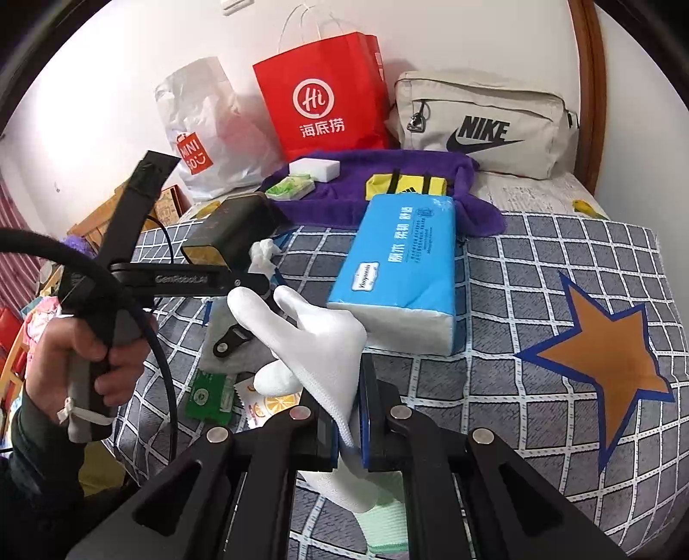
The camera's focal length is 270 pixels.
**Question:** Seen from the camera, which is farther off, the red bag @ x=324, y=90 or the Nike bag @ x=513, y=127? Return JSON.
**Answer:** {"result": "red bag"}

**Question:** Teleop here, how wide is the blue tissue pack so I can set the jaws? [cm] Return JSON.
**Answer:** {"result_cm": 8.4}

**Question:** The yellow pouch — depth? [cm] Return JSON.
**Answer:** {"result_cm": 34.9}

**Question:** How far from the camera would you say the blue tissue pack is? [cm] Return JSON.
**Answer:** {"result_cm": 17.9}

